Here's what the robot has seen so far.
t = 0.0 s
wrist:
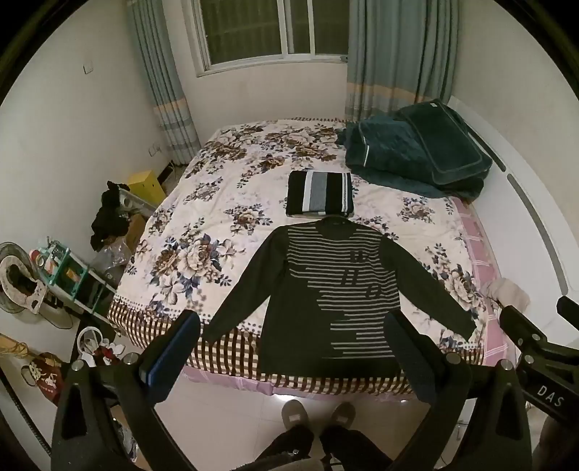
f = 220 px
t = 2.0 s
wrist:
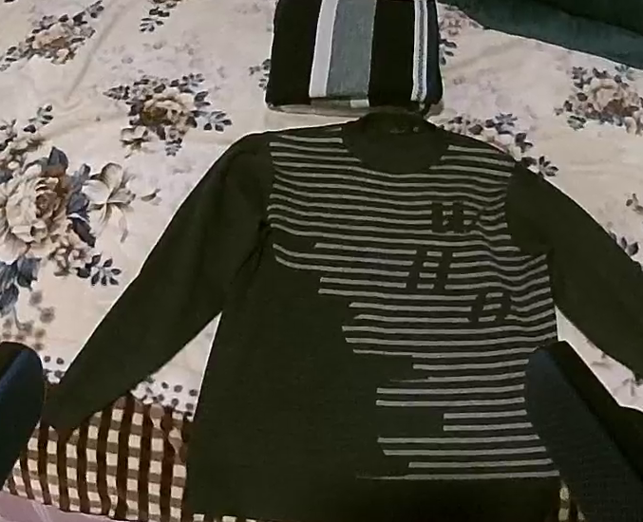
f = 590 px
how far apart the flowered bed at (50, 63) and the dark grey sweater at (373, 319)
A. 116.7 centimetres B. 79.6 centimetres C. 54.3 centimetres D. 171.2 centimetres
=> B
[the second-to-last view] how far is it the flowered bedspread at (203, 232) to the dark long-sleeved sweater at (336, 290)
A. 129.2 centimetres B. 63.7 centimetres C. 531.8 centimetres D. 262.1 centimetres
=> B
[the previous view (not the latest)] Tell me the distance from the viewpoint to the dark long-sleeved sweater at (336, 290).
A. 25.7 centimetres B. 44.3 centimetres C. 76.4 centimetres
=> C
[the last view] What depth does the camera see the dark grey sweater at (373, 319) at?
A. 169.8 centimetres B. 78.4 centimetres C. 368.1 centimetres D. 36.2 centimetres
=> B
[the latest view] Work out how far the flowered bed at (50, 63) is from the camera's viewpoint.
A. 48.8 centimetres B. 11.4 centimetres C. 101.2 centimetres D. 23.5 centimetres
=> C
